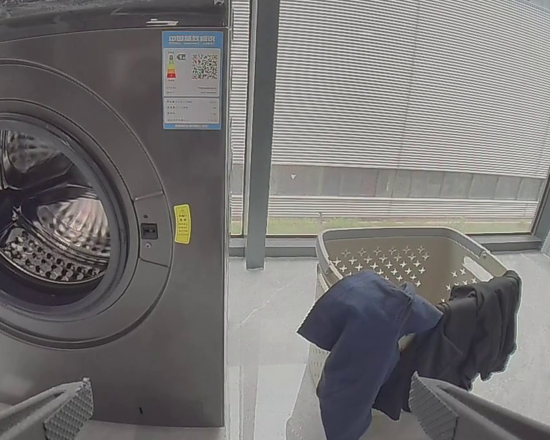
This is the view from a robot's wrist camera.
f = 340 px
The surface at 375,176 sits 1314 mm from the camera.
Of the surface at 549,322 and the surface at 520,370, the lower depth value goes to the surface at 520,370.
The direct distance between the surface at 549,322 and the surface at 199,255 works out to 1245 mm.
